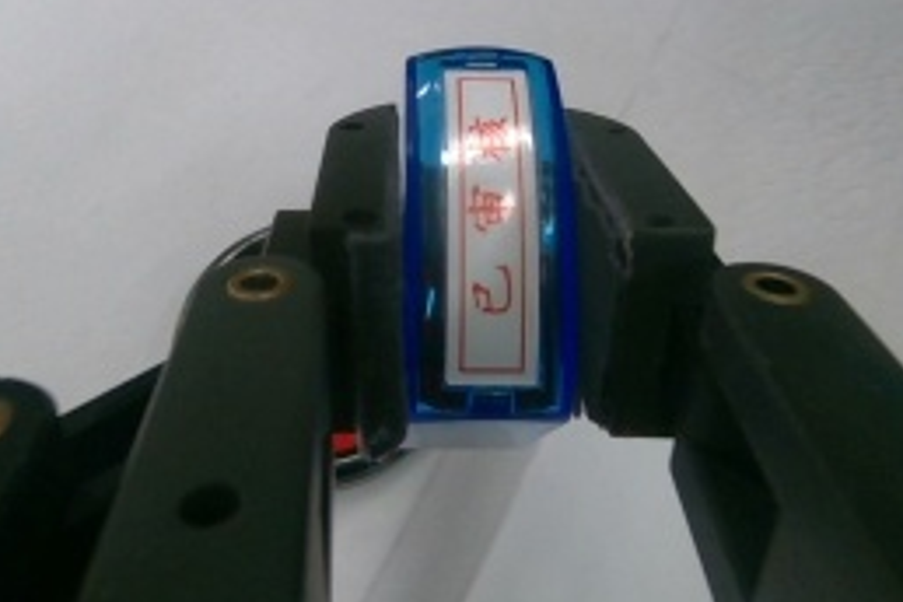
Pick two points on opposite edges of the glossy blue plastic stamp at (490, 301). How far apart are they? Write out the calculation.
Physical span ≈ 5.5 cm
Opposite edges: (490, 50), (490, 442)
Span in the image = 442 − 50 = 392 px
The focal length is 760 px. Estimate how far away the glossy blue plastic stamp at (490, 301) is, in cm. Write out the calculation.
Depth = focal length × physical span ÷ span in the image = 760 × 5.5 ÷ 392 = 10.7 cm
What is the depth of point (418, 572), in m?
0.176
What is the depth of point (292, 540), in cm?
5.1
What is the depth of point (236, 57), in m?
0.239
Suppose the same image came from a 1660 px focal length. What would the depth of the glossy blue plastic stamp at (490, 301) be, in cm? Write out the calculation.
Depth = focal length × physical span ÷ span in the image = 1660 × 5.5 ÷ 392 = 23.3 cm
